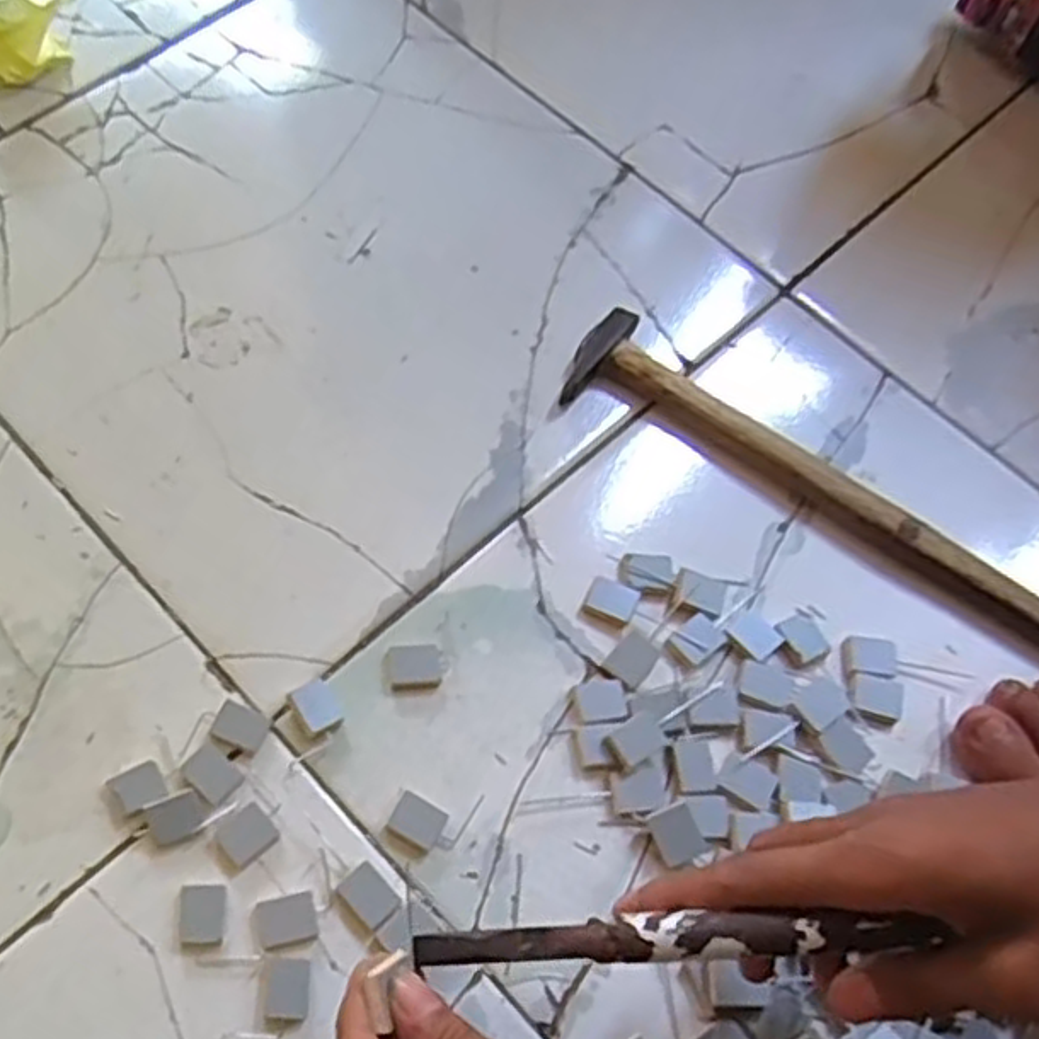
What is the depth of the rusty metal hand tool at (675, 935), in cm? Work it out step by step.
Edges: (410, 945), (944, 932)
Physical size parallel to the image plane: about 17.9 cm
Apparent size = sqrt((944 - 410)^2 + (945 - 932)^2) = 534 px
Focal length: about 990 px
Depth = focal length * physical size / apparent size = 990 * 17.9 / 534 = 33.2 cm
